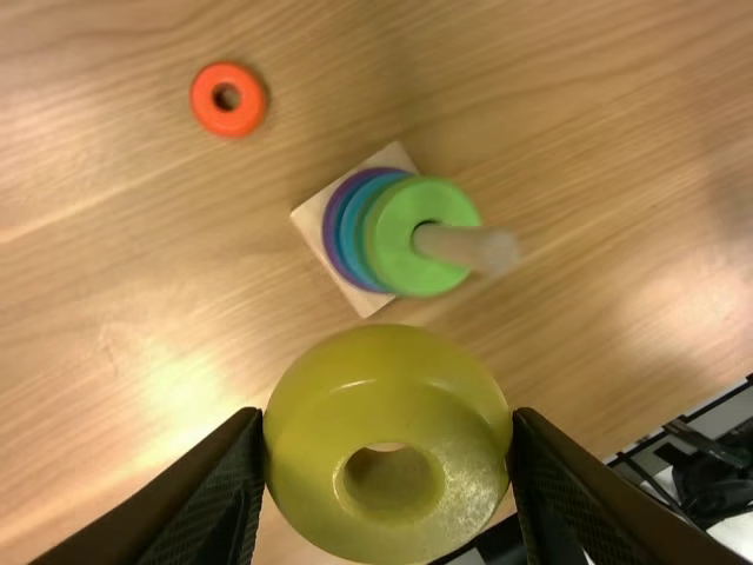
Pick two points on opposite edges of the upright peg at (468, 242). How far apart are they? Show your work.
True span ~ 1.4 cm
Edges: (462, 267), (473, 226)
Span in pixels = sqrt((473 - 462)**2 + (267 - 226)**2) = 42 px
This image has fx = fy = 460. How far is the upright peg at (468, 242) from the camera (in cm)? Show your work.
Distance from the camera = focal length * true span / span in pixels = 460 * 1.4 / 42 = 15.3 cm
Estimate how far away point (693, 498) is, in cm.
39.0
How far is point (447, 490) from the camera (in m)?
0.082
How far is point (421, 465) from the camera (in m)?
0.090
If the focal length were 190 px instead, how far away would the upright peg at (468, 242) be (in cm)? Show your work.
Distance from the camera = focal length * true span / span in pixels = 190 * 1.4 / 42 = 6.3 cm
